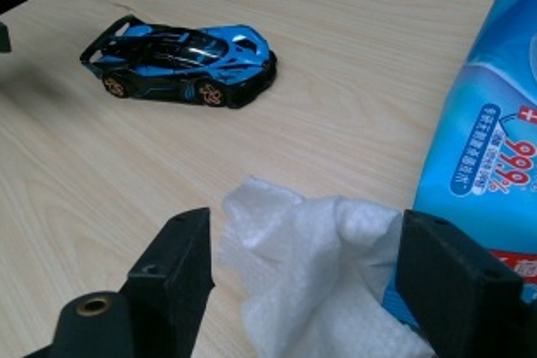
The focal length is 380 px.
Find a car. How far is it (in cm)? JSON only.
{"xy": [184, 56], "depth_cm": 26.9}
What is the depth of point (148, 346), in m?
0.072
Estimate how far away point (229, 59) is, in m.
0.264
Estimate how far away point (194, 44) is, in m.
0.274
